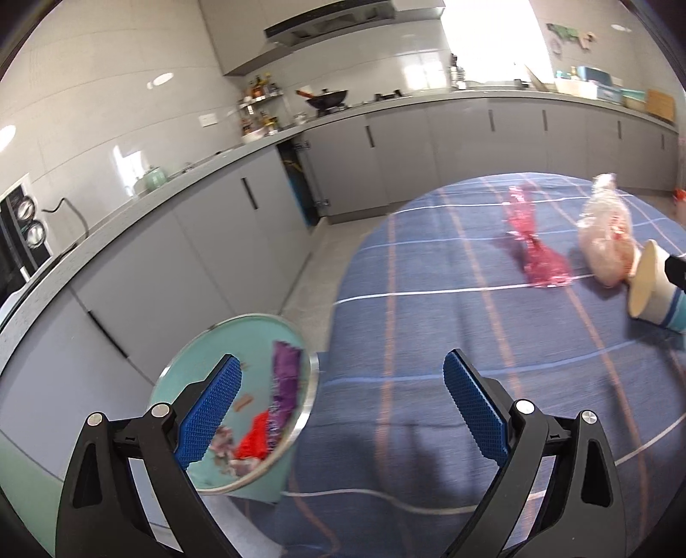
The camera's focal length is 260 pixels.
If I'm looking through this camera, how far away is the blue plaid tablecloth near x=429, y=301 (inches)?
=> 9.1 in, roughly.
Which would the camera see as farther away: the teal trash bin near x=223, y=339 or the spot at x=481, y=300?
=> The teal trash bin near x=223, y=339 sits farther back.
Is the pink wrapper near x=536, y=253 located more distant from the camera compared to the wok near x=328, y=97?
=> No.
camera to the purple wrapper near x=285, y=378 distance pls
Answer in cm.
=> Looks like 29.0 cm.
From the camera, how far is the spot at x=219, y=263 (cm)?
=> It's about 85.6 cm away.
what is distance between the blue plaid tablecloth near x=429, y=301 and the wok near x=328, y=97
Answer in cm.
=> Approximately 187.3 cm.
